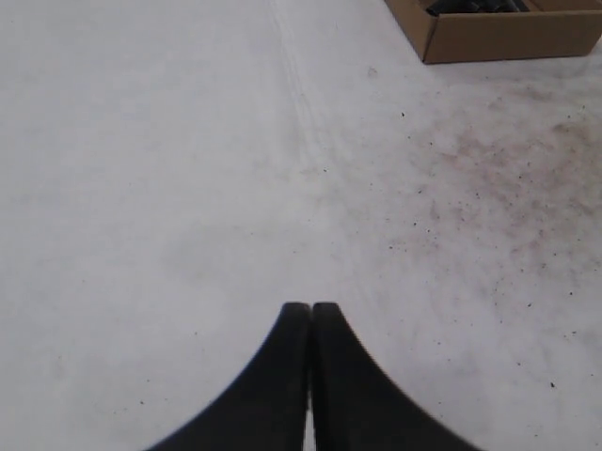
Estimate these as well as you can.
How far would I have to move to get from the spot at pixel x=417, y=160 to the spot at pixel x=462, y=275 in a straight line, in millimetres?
86 mm
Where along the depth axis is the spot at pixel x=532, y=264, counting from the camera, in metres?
0.245 m
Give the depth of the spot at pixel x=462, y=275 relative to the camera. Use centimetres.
23.7 cm
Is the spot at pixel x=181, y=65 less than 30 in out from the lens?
Yes
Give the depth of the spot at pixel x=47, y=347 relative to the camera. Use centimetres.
19.9 cm
